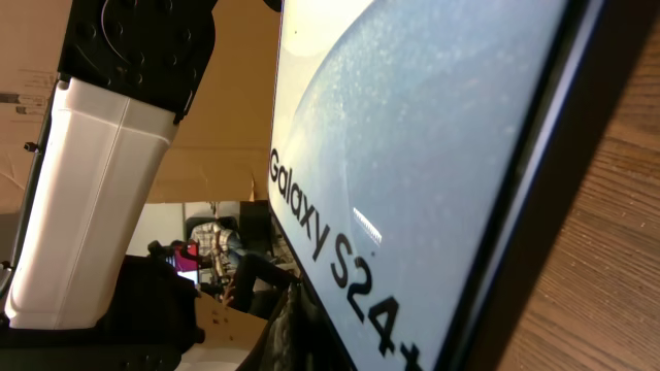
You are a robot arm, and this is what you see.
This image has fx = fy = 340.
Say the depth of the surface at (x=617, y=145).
25.1 centimeters.
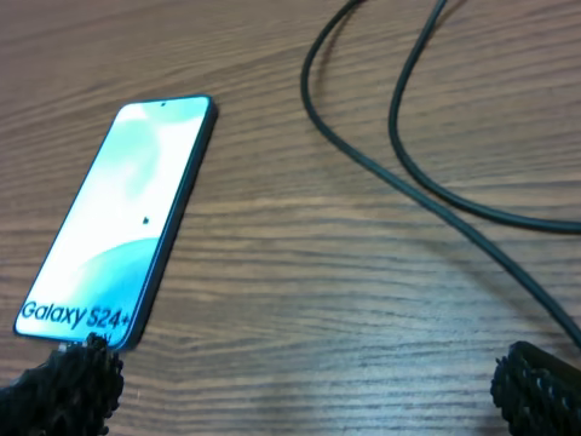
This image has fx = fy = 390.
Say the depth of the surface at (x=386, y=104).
21.8 centimeters.
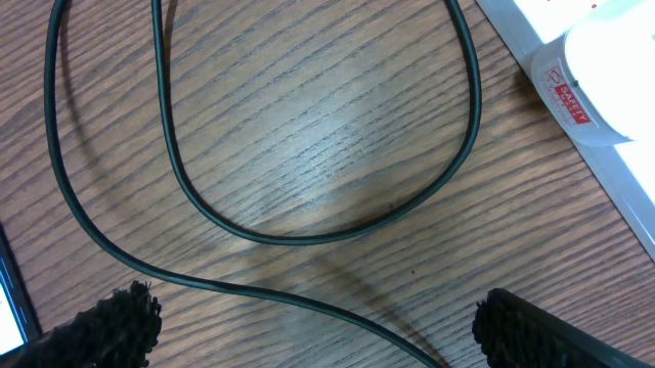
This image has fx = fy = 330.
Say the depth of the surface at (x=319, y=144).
17.5 centimeters.
